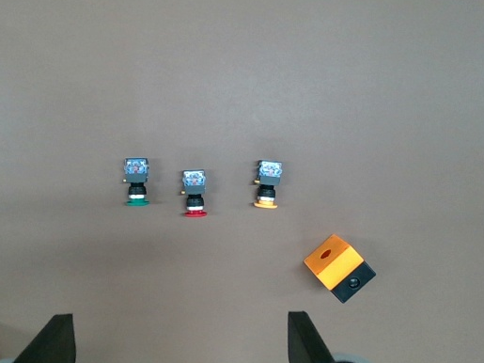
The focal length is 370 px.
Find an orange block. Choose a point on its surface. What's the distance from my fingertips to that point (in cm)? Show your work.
Where the fingertips would meet: at (181, 319), depth: about 16.4 cm
Orange block: at (335, 258), depth: about 56.4 cm
Forward = object depth - fingertip depth = 56.4 - 16.4 = 40.0 cm
Right of the fingertips: about 21.4 cm
Down from the fingertips: about 5.1 cm
Total distance = sqrt(forward^2 + right^2 + down^2) = sqrt(40.0^2 + 21.4^2 + 5.1^2) = 45.7 cm
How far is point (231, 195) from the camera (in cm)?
62.1
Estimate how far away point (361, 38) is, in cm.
58.9
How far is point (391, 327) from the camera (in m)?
0.660
